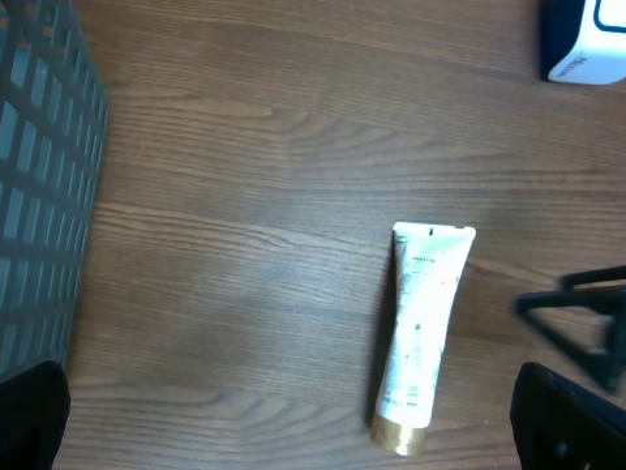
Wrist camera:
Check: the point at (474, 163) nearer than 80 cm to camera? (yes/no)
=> yes
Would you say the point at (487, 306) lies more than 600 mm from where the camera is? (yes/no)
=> no
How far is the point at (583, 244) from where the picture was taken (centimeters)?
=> 47.3 cm
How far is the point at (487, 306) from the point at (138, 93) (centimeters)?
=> 41.6 cm
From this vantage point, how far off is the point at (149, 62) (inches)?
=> 16.6 in
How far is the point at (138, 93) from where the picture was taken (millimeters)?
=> 416 mm
